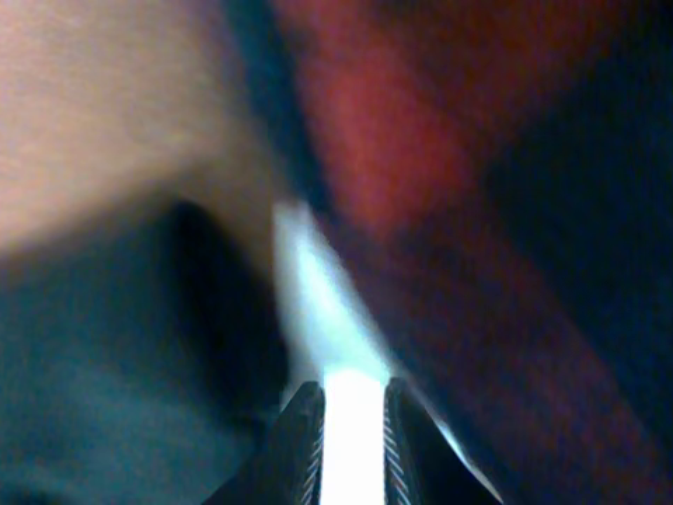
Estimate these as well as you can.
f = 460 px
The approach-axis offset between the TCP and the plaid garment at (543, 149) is 0.9 in.
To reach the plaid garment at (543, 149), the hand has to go right.
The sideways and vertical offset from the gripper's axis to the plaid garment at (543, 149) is 1.5 in to the right and 2.0 in up.
